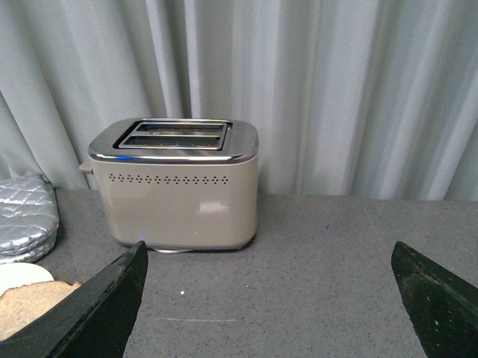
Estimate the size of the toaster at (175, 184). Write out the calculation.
Actual size ~ 23.7 cm
Edges: (97, 183), (257, 187)
Size in the image = sqrt((257 - 97)**2 + (187 - 183)**2) = 160 px
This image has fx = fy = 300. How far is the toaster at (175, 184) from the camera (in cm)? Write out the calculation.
Depth = focal length * actual size / size in the image = 300 * 23.7 / 160 = 44.4 cm
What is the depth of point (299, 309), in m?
0.403
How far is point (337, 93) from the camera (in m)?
0.557
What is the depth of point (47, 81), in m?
0.573
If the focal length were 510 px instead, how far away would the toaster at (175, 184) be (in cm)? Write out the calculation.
Depth = focal length * actual size / size in the image = 510 * 23.7 / 160 = 75.5 cm
